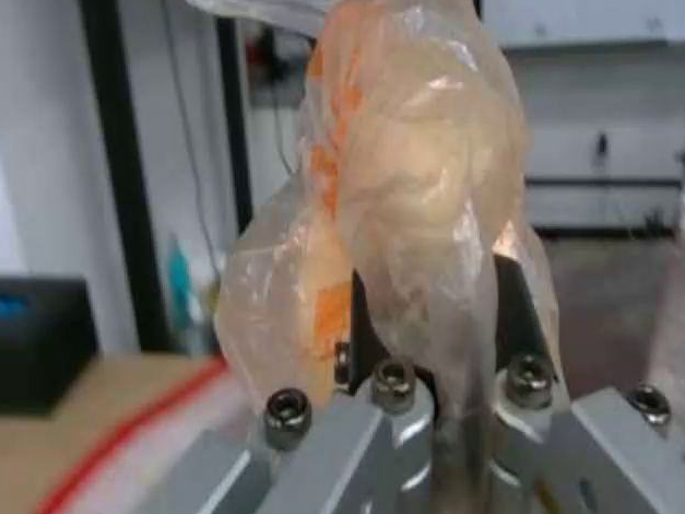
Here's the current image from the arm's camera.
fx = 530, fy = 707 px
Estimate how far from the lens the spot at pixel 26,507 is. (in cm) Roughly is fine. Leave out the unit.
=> 61
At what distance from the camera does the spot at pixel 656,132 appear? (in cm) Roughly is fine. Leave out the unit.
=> 268
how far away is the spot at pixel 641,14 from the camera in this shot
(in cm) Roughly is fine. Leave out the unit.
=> 236
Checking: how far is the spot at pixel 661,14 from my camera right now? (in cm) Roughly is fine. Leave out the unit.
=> 236
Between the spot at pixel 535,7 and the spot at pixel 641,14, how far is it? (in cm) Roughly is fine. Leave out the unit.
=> 49
